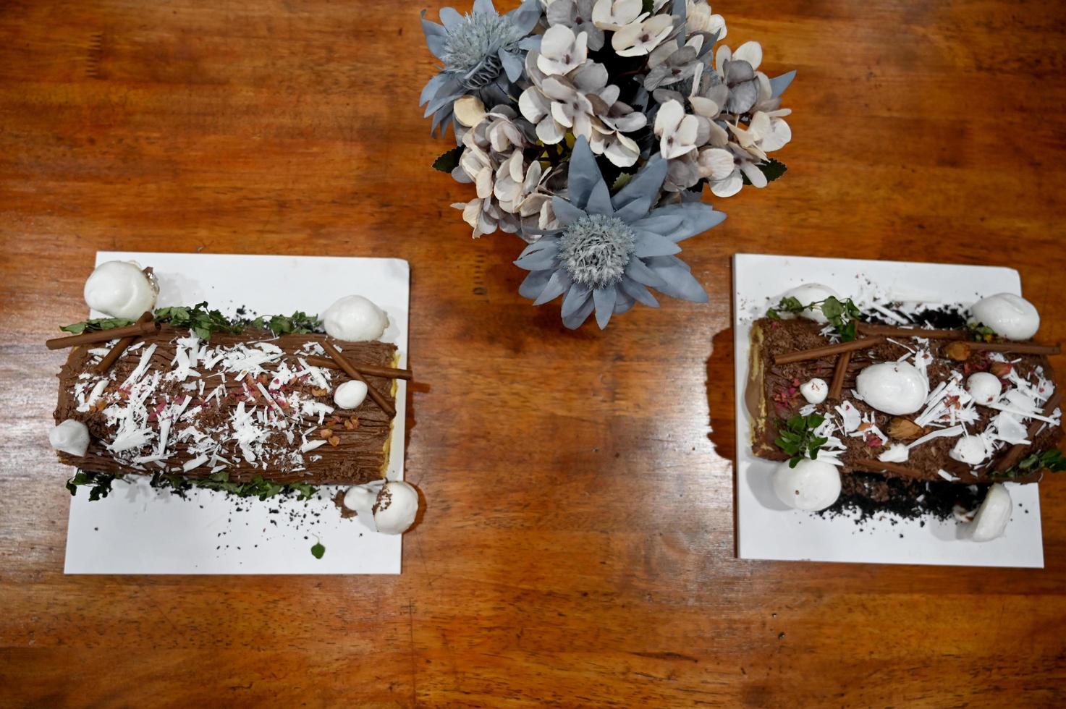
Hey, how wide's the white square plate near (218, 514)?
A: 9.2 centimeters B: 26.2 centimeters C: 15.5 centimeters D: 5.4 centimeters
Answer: B
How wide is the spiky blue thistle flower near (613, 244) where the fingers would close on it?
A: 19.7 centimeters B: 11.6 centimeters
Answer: B
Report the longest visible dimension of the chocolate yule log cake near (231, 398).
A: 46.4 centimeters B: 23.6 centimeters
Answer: B
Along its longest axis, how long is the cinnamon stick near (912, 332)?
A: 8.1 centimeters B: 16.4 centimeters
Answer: A
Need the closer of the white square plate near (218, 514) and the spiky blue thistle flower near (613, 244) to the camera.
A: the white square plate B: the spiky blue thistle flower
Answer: B
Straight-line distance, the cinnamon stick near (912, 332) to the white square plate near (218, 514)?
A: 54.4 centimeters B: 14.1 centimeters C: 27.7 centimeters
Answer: A
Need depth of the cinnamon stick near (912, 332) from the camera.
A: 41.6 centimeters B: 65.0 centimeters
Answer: B
